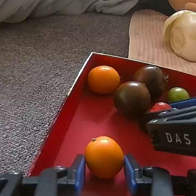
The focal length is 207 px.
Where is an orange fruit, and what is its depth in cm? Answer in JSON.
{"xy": [104, 156], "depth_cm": 14.6}
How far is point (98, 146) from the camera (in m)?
0.149
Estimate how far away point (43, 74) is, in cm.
26.1
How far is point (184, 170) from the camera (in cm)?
17.8
